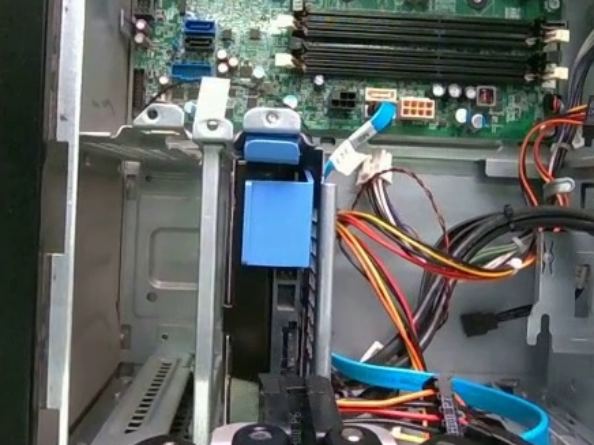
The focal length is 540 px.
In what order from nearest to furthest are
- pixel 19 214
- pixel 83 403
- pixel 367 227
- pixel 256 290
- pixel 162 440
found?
pixel 162 440 → pixel 19 214 → pixel 256 290 → pixel 83 403 → pixel 367 227

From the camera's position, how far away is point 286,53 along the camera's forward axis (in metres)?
0.298

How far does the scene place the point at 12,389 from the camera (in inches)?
5.74

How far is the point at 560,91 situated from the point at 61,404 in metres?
0.299

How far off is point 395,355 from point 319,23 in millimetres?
179

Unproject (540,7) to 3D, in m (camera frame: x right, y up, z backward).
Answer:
(0.140, 0.124, -0.309)

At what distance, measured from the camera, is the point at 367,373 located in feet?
0.713

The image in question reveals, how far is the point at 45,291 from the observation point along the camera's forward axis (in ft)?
0.490

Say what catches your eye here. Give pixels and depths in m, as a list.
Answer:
- disk (277, 325): 0.171 m

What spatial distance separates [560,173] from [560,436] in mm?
136

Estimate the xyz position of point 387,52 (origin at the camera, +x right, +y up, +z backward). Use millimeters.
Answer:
(50, 95, -298)

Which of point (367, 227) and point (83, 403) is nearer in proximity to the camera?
point (83, 403)

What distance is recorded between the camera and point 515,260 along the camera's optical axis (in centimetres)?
26.8

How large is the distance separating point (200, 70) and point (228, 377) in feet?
0.603

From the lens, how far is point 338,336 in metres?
0.324

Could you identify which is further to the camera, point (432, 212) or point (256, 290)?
point (432, 212)

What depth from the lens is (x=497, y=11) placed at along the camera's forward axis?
307 millimetres

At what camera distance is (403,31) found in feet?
0.976
